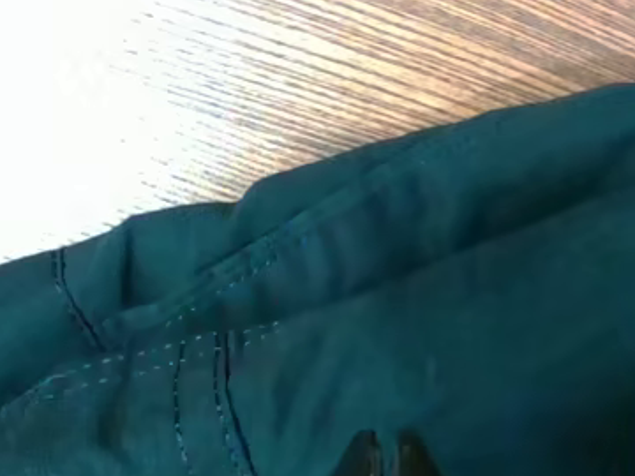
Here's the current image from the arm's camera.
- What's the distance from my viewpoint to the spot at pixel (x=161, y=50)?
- 15.6 cm
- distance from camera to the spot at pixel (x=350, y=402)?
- 14.4 cm
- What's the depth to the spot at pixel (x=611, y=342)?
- 15.0 cm
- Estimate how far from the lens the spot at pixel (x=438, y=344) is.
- 14.8 cm
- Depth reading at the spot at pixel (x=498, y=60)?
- 16.2 cm
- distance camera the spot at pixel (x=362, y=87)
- 15.9 cm
